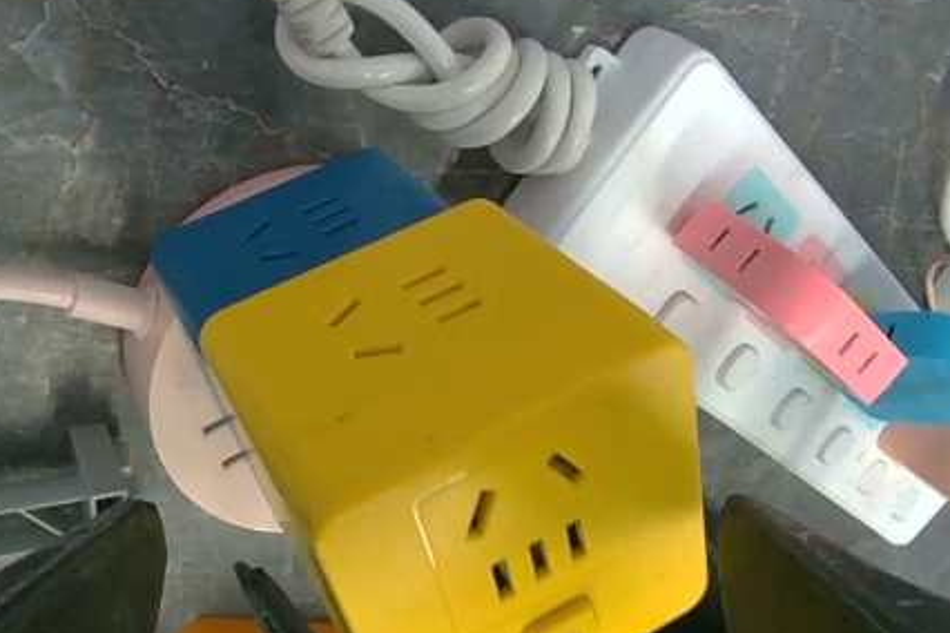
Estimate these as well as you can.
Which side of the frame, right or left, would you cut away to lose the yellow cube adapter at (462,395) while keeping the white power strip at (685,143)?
left
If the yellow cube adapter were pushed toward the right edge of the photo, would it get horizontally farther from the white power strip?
no
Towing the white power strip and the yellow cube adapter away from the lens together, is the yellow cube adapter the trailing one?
yes
